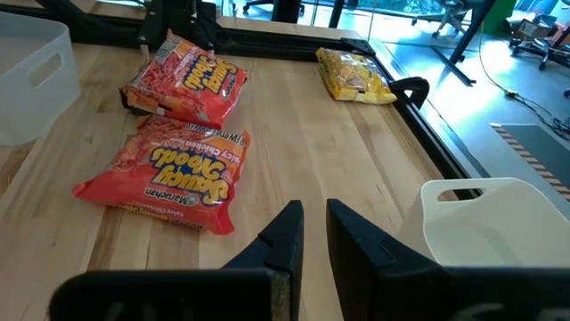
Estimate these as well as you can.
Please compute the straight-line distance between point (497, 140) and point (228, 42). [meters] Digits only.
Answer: 2.239
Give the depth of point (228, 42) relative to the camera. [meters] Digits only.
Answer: 0.521
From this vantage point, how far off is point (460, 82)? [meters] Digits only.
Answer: 2.688
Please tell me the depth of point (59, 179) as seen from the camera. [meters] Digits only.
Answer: 0.286
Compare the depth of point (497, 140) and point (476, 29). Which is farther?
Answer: point (476, 29)
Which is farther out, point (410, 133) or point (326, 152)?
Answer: point (410, 133)
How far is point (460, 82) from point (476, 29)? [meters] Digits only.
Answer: 0.625
